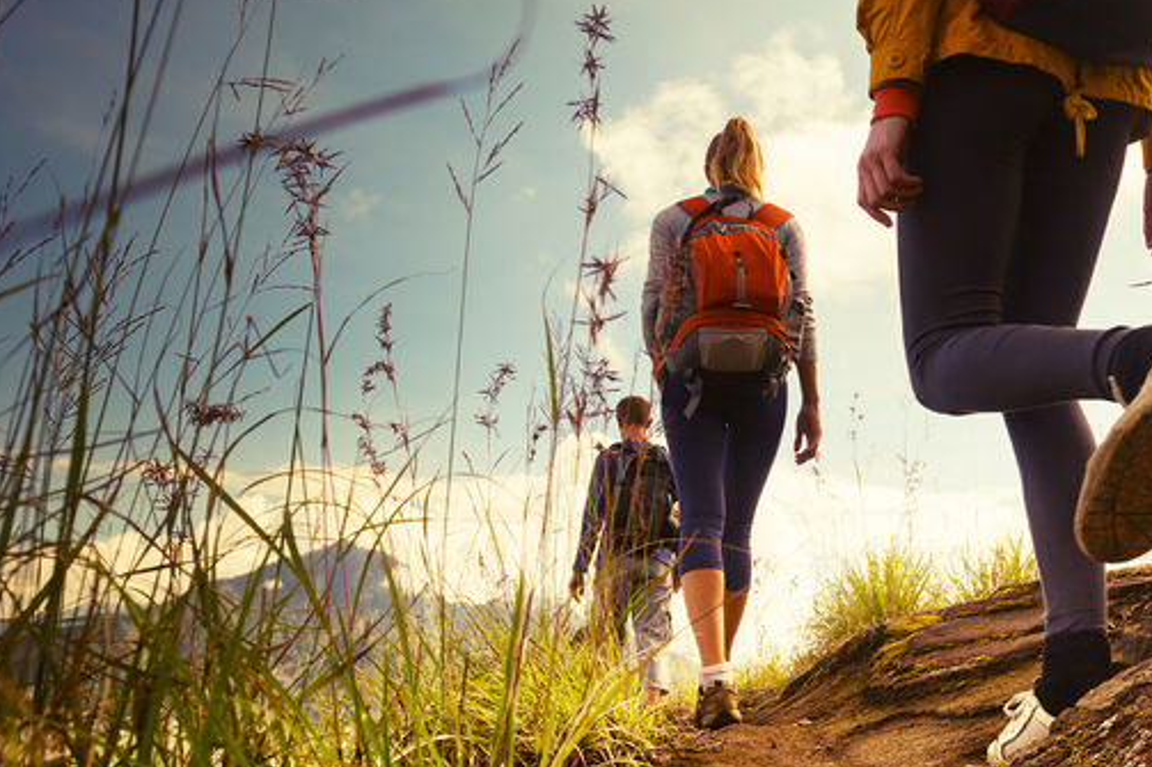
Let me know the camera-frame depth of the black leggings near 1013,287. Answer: 149 cm.
